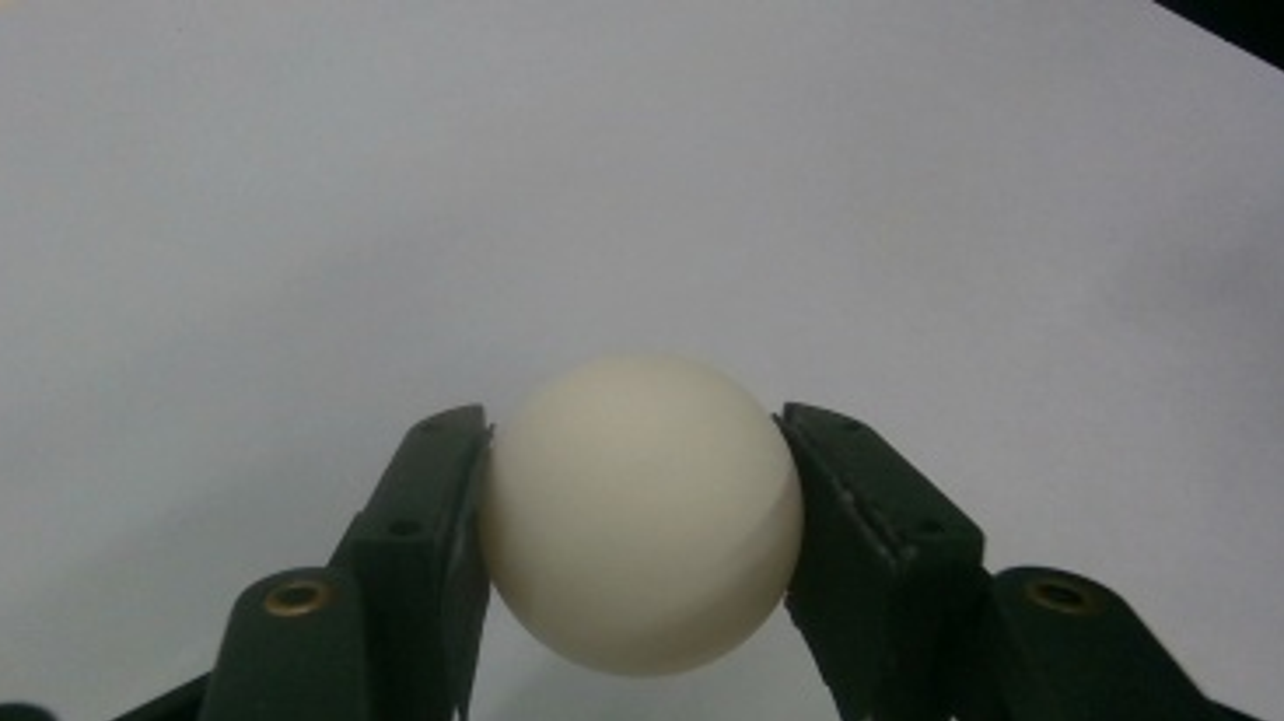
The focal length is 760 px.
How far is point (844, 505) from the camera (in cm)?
7.1
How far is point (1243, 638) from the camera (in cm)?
19.0
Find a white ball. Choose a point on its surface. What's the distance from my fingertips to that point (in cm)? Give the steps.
Where the fingertips would meet: at (625, 470), depth ~ 11.4 cm
White ball: at (638, 516), depth ~ 7.1 cm
Ahead = object depth - fingertip depth = 7.1 - 11.4 = -4.3 cm
Right of the fingertips ~ -0.2 cm
Down from the fingertips ~ 0.2 cm
Total distance = sqrt(ahead**2 + right**2 + down**2) = sqrt((-4.3)**2 + (-0.2)**2 + 0.2**2) = 4.3 cm
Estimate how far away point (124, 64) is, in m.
0.240
